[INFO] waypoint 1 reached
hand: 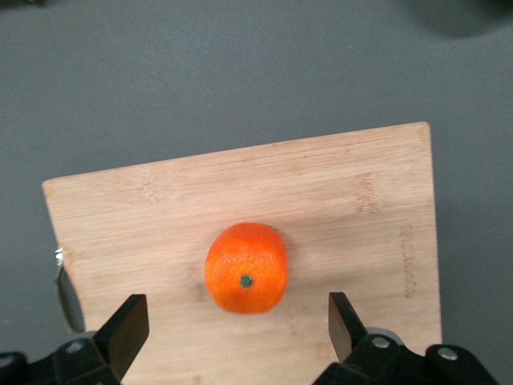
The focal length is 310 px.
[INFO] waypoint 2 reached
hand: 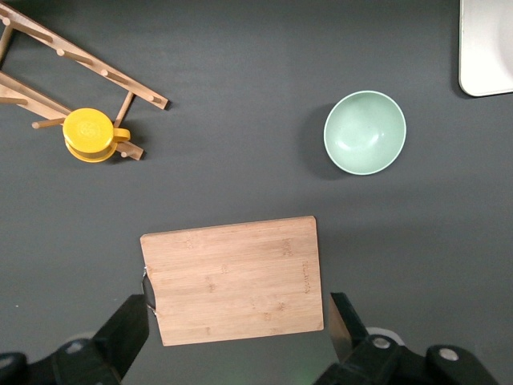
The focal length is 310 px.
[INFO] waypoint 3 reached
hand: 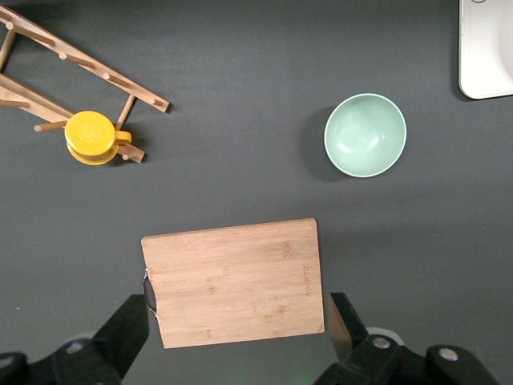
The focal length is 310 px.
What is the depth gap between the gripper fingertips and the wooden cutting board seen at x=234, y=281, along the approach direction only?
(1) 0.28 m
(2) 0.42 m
2
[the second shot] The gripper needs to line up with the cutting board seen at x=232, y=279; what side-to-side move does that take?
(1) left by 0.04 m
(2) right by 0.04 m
1
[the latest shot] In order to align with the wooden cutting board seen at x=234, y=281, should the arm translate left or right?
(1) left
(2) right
1
